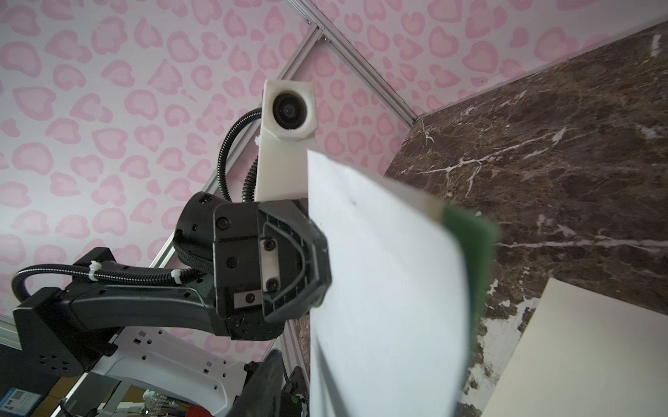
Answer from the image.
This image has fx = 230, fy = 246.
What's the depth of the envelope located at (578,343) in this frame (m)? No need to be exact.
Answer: 0.21 m
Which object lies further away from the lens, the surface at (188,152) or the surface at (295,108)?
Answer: The surface at (188,152)
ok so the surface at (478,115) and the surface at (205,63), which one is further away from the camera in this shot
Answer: The surface at (205,63)
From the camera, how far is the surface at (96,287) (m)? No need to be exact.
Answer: 0.26 m
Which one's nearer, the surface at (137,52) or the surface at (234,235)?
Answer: The surface at (234,235)
